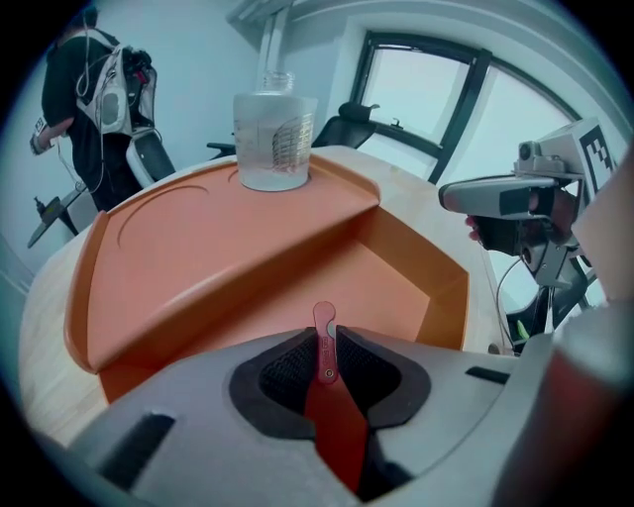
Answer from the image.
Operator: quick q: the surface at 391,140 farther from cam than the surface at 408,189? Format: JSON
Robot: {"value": true}
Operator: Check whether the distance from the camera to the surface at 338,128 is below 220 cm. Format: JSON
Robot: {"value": true}
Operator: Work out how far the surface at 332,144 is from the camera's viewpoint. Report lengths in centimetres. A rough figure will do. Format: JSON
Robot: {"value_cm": 91}
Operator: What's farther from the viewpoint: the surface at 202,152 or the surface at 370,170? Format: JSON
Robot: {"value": "surface at 202,152"}
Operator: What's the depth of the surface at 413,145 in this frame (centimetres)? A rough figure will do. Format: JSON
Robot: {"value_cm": 88}
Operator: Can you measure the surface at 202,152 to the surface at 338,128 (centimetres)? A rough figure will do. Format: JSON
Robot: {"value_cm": 140}
